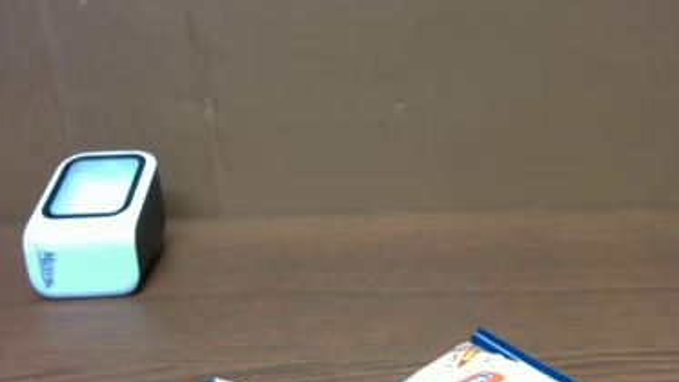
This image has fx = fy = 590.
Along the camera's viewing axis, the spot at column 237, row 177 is 65.1 centimeters out.
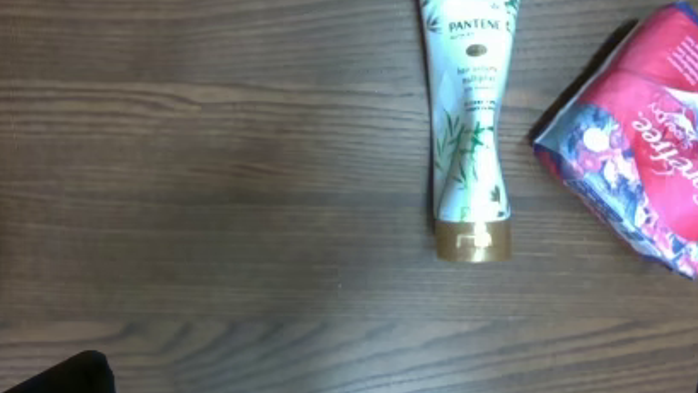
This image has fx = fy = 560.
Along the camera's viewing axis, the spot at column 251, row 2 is 36.5 centimeters out.
